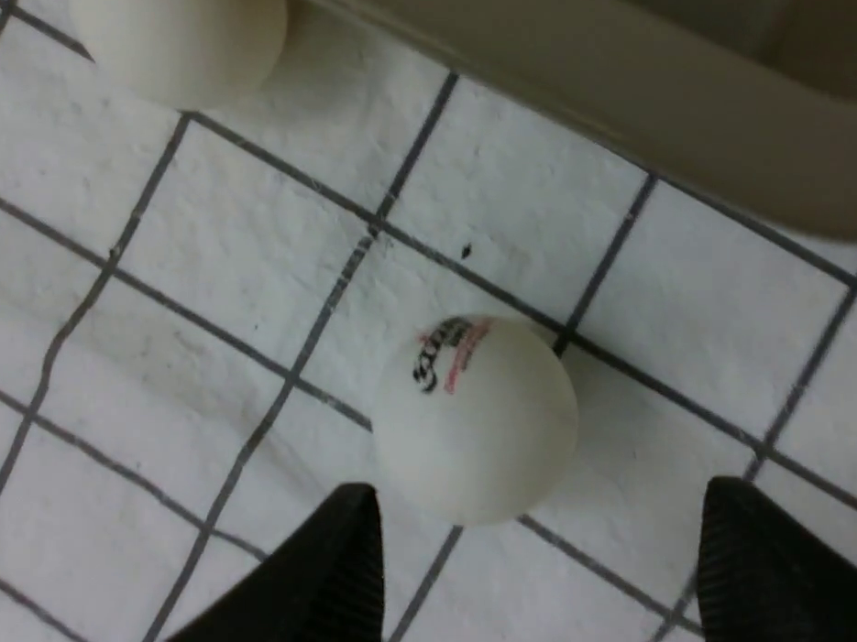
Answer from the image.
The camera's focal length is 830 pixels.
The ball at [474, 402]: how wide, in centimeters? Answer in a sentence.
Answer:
For the ball at [474, 402], the width is 3.9 centimeters.
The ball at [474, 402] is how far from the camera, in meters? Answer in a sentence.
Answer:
Seen from the camera, the ball at [474, 402] lies at a depth of 0.151 meters.
